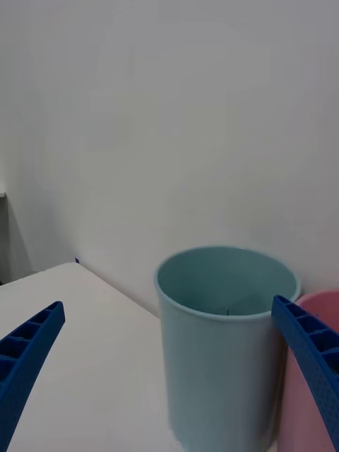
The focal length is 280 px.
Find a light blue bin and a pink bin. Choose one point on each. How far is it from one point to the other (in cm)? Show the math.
Light blue bin: at (222, 355), depth ≈ 27.0 cm
Pink bin: at (301, 424), depth ≈ 21.8 cm
Difference in the image plane ≈ 6.2 cm
Depth difference = 27.0 - 21.8 = 5.2 cm
Straight-line distance = √(difference in the image plane² + depth difference²) = √(6.2² + 5.2²) = 8.1 cm
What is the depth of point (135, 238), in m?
0.609
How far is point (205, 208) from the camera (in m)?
0.438
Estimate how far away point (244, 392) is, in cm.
28.6
